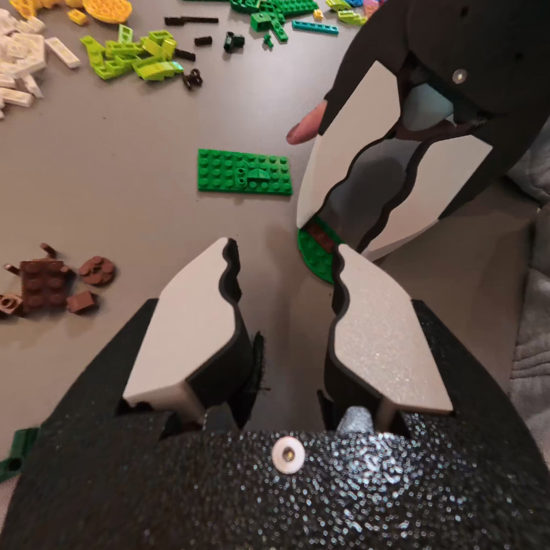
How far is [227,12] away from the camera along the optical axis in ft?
0.790

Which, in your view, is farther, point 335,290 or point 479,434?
point 335,290

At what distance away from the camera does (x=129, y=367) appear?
70 millimetres

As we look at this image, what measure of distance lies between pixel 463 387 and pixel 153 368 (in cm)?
7.6

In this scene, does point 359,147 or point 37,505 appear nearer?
point 37,505

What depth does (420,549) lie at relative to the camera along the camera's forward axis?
0.040m

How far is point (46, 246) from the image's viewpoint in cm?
14.2

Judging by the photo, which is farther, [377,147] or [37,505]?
[377,147]

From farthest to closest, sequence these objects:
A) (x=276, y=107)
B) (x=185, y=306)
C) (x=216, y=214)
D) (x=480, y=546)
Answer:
(x=276, y=107) → (x=216, y=214) → (x=185, y=306) → (x=480, y=546)

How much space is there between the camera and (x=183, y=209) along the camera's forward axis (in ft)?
0.567

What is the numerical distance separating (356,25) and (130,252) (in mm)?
327

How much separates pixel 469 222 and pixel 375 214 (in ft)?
0.291

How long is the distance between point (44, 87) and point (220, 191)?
0.132 meters

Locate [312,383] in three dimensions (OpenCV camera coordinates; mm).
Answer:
(22, 61, 156)

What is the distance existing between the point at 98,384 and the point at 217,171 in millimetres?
149

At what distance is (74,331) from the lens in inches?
5.54

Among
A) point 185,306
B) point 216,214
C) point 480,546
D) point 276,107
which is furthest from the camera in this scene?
point 276,107

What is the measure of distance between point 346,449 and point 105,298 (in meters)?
0.143

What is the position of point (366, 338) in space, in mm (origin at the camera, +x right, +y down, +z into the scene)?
(26, 18, 77)

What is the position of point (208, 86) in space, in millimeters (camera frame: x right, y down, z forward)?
(-52, -148, 209)

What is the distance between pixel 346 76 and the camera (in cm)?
12.8

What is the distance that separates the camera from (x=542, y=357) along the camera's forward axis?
0.527ft

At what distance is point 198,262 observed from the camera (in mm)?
110
